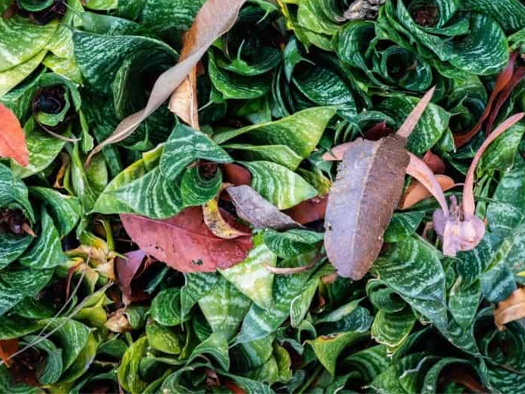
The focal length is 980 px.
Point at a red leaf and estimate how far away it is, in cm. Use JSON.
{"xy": [186, 241], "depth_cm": 67.6}
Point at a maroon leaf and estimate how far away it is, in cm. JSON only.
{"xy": [364, 203], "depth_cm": 64.8}
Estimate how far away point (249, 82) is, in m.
0.683
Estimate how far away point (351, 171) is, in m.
0.654
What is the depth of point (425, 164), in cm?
68.6
